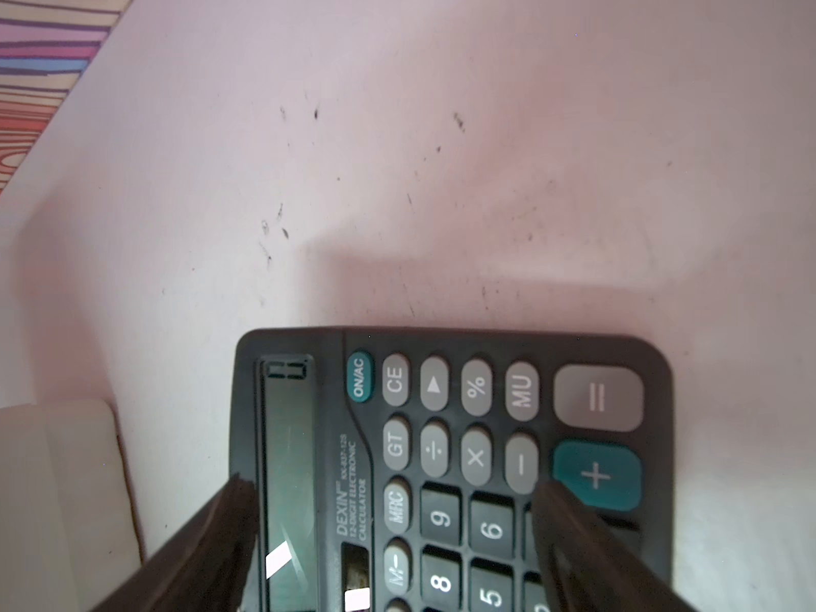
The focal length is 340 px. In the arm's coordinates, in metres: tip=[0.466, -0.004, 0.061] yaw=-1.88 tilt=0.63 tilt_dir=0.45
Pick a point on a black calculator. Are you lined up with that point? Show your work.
Black calculator: at (458, 425)
Going straight down, the gripper lands at: (428, 471)
Error right in the image: about 0.009 m
Error up in the image: about 0.014 m
Image right, in the arm's axes = (cos(yaw), sin(yaw)) = (cos(-1.88), sin(-1.88)) = (-0.304, -0.953)
Image up, in the arm's axes = (-sin(yaw), cos(yaw)) = (0.953, -0.304)
Move = error right * image right + error up * image up = 0.009 * (-0.304, -0.953) + 0.014 * (0.953, -0.304) = (0.011, -0.013) m
Goal = tip + move = (0.466, -0.004) + (0.011, -0.013) = (0.477, -0.017) m
Distance to move = sqrt(0.011^2 + (-0.013)^2) = 0.017 m
Lined up (within 0.02 m)? 0.017 < 0.02, so yes
